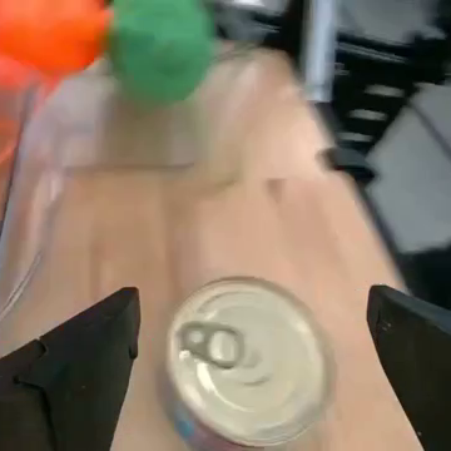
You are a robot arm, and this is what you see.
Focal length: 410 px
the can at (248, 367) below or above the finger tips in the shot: below
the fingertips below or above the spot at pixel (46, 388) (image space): above
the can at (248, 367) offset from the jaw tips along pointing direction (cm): 6.6
